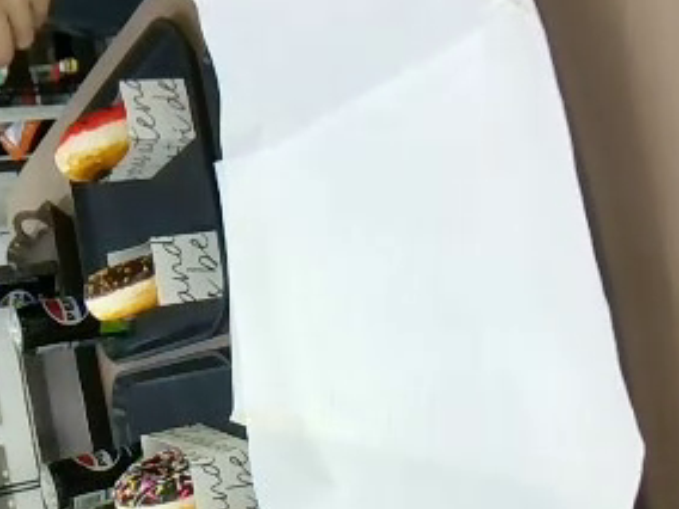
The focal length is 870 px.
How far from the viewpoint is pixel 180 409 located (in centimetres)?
76.3

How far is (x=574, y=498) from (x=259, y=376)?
247 mm

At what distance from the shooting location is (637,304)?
1.128 ft

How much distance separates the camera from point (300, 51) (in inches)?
19.66

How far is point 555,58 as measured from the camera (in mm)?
368

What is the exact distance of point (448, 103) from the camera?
1.327ft

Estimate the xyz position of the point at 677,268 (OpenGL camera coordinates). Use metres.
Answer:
(0.134, -0.002, -0.326)

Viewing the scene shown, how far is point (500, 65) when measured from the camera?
0.37 metres

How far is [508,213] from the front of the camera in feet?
1.24

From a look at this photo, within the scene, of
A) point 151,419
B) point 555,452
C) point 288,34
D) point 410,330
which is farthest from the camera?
point 151,419

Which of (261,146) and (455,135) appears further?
(261,146)

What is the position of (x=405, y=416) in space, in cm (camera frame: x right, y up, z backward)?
(3.5, -8.3, -44.3)

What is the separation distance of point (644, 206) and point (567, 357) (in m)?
0.07

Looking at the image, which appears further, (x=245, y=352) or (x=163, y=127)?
(x=163, y=127)

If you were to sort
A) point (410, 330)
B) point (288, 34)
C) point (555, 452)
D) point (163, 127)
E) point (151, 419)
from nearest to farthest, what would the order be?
point (555, 452)
point (410, 330)
point (288, 34)
point (163, 127)
point (151, 419)

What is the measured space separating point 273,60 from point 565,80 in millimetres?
212

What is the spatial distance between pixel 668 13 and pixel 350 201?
210 mm

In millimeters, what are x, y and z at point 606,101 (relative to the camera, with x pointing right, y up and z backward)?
(112, 66, -350)

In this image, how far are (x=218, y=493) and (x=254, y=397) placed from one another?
0.14m

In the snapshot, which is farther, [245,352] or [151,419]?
[151,419]

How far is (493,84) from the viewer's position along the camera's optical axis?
378 mm

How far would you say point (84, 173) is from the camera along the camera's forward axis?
26.59 inches

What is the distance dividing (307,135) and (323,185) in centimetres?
3.5
